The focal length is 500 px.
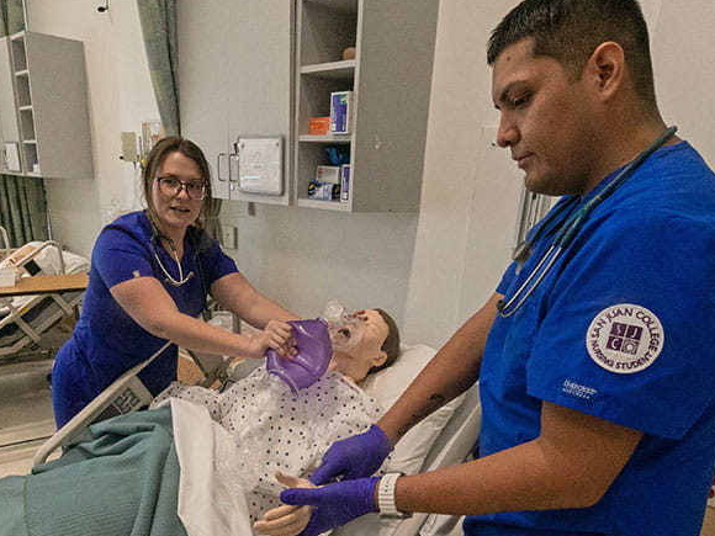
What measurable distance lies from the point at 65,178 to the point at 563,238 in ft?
14.0

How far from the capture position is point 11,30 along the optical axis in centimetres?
423

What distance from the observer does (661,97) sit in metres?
1.42

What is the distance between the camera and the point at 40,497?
1040 mm

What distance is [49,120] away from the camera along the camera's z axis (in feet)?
12.3

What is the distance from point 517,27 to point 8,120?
4.48m

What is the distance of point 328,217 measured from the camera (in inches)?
97.4

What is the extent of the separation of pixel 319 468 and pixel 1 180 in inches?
184

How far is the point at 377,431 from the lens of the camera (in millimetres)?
1055

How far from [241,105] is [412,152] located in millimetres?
862

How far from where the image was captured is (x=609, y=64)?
698 millimetres

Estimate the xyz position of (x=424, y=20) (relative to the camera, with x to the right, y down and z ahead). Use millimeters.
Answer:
(244, -920, 1959)

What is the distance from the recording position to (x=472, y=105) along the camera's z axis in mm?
1917

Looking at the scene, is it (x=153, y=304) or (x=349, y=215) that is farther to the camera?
(x=349, y=215)

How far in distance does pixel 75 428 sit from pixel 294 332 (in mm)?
739

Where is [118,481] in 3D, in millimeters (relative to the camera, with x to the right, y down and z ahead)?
(-551, 492, 1087)

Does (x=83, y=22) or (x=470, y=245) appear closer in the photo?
(x=470, y=245)

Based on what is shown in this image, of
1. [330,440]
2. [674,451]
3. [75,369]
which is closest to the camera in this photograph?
[674,451]

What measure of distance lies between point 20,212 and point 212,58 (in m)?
3.14

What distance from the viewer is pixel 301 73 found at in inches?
81.6

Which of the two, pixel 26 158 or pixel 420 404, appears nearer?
pixel 420 404

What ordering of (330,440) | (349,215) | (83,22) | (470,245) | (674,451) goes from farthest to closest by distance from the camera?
(83,22), (349,215), (470,245), (330,440), (674,451)

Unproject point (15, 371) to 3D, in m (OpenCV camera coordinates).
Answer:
(-2.18, 0.66, 3.02)
